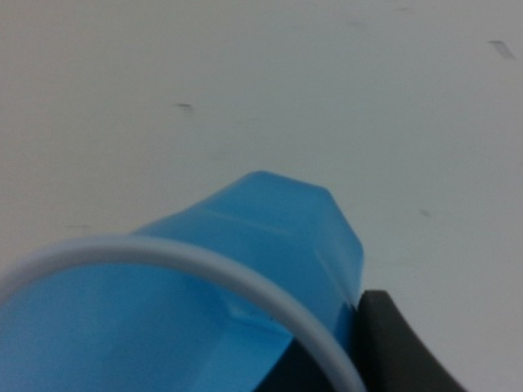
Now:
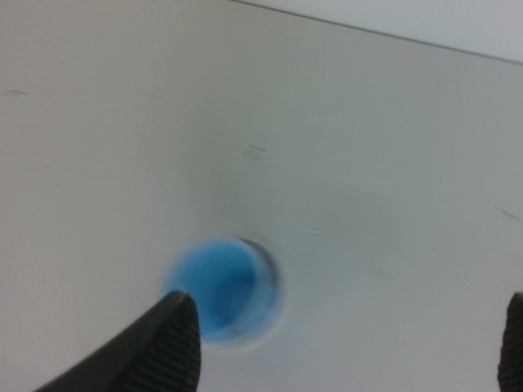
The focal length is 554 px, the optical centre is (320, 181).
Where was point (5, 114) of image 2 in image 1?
out of view
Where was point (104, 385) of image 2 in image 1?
on the gripper
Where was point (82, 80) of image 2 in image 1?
out of view
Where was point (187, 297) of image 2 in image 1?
on the gripper
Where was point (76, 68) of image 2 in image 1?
out of view
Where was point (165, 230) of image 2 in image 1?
out of view
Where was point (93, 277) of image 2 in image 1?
out of view
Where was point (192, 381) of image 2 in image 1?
on the gripper
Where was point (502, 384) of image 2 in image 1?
on the gripper
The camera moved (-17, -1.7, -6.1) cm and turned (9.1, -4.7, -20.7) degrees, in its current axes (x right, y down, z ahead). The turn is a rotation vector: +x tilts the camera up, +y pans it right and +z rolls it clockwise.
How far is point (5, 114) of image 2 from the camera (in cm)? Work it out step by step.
In image 1: out of view, so can't triangulate
Depth by eye ≈ 52.1 cm
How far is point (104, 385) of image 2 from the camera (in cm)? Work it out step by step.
In image 1: it moves with the camera, so can't triangulate
Depth by eye ≈ 7.9 cm
